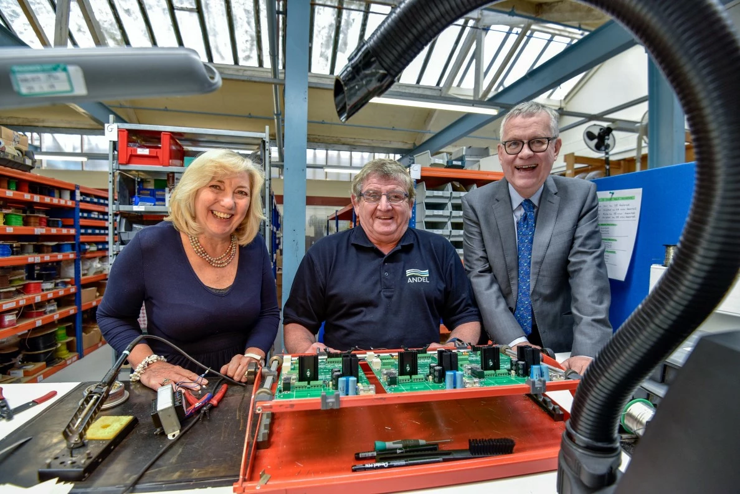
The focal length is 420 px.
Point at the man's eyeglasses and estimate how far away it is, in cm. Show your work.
Position in the image: (531, 143)
Opposite edges: (504, 147), (554, 138)
Span in pixels = sqrt((554 - 504)**2 + (147 - 138)**2) = 51 px
Physical span ~ 11.4 cm
Distance = focal length * physical span / span in pixels = 420 * 11.4 / 51 = 93.9 cm
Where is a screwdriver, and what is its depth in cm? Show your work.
Position in the image: (405, 443)
Opposite edges: (375, 446), (451, 440)
Span in pixels = sqrt((451 - 375)**2 + (446 - 440)**2) = 76 px
Physical span ~ 10.4 cm
Distance = focal length * physical span / span in pixels = 420 * 10.4 / 76 = 57.5 cm
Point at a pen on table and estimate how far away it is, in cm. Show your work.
Position in the image: (395, 463)
Opposite edges: (352, 468), (441, 459)
Span in pixels = sqrt((441 - 352)**2 + (468 - 459)**2) = 89 px
Physical span ~ 11.5 cm
Distance = focal length * physical span / span in pixels = 420 * 11.5 / 89 = 54.3 cm
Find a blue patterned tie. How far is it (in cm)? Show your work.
Position in the image: (524, 266)
Opposite edges: (524, 332), (526, 199)
Span in pixels = sqrt((526 - 524)**2 + (332 - 199)**2) = 133 px
Physical span ~ 31.5 cm
Distance = focal length * physical span / span in pixels = 420 * 31.5 / 133 = 99.5 cm
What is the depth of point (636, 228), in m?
0.89
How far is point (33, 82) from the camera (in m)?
0.31
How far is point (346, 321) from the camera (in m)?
1.06
